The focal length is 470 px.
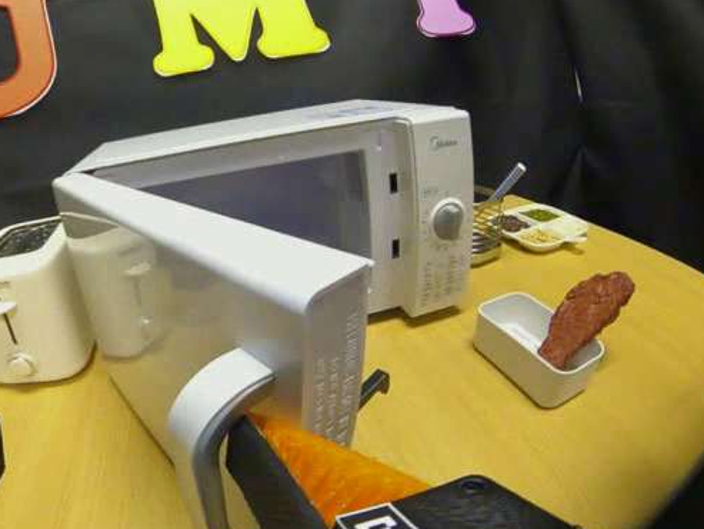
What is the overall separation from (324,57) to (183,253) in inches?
30.92

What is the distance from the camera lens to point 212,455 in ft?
0.432

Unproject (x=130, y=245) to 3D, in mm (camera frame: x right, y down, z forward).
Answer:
(-108, -10, 205)

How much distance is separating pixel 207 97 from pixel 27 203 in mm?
397

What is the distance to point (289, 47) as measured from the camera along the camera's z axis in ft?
2.570

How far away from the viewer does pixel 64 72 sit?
598 millimetres

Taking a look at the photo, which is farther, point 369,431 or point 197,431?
point 369,431

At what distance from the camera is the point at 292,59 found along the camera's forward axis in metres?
0.790

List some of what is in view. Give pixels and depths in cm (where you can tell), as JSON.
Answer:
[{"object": "door handle", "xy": [209, 442], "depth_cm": 12.9}, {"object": "white tray", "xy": [523, 335]}, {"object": "white box-shaped microwave oven", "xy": [359, 193], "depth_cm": 47.1}]

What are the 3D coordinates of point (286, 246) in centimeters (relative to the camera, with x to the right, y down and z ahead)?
(-2.2, -0.7, 15.4)

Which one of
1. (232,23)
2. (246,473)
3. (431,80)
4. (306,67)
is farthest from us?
(431,80)

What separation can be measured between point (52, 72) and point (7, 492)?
0.734 metres

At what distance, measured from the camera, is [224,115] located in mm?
763

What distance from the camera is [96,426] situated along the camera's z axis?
34.0cm

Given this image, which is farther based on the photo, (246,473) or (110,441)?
(110,441)

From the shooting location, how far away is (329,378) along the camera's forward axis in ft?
0.473

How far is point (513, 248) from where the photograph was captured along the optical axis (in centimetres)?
69.3

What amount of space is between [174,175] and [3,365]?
298mm
